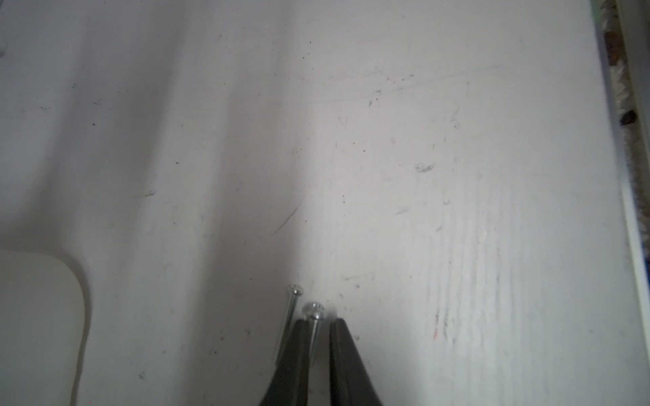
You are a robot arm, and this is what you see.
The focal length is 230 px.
The gripper-frame move from the fingertips to the screw at 294,291 is 1.2 cm to the left, 0.4 cm up and 1.4 cm forward.
